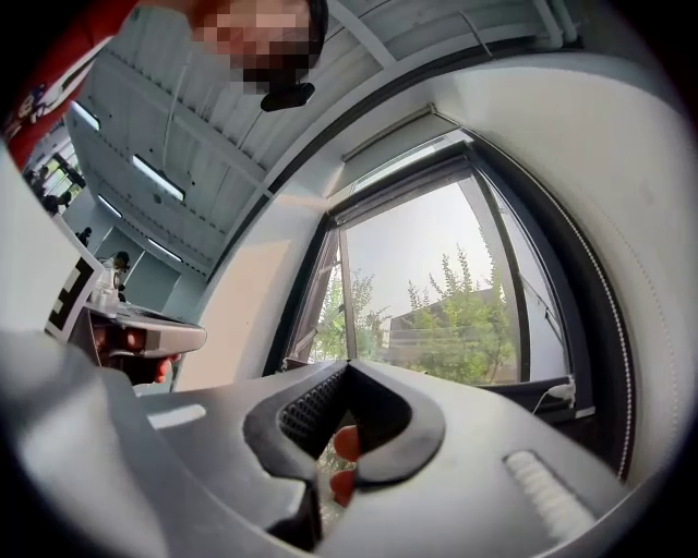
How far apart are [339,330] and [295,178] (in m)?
0.75

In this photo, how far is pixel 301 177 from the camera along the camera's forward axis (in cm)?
72.3

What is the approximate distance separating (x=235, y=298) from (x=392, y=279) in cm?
56.5

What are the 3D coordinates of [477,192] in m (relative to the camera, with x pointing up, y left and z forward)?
(0.325, -0.471, 0.475)

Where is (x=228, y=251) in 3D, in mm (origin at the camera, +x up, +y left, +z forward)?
(580, 2422, 2835)

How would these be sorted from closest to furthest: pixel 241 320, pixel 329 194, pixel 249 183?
pixel 241 320 → pixel 329 194 → pixel 249 183

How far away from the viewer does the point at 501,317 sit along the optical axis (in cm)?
40.5

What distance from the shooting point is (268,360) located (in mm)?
461

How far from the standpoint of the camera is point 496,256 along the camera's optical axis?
43.2 cm

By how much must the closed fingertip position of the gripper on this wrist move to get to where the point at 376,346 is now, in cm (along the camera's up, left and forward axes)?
(-22.8, -12.3, 56.1)

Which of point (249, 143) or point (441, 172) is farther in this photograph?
point (249, 143)

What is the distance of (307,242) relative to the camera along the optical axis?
0.69 m

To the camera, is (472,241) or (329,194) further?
(329,194)

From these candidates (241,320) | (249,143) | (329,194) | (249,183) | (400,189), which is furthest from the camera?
(249,183)

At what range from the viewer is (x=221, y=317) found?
0.38 m

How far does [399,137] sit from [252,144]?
1.55m

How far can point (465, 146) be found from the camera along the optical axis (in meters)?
0.42

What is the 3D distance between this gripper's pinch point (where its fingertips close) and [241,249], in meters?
0.50

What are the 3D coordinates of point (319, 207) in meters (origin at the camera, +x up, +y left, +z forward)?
(0.372, 0.156, 0.793)

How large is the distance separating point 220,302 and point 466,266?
76.9 cm

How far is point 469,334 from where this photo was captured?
462 millimetres

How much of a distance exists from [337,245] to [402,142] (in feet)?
2.07

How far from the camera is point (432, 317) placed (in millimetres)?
545

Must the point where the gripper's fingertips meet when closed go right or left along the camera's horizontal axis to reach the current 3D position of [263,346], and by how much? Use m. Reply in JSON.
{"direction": "left", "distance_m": 0.262}

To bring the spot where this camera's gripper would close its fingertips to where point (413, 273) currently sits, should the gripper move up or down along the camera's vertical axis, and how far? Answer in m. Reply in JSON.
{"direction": "up", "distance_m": 0.081}

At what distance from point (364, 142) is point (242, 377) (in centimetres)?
144.2

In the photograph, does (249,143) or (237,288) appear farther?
(249,143)
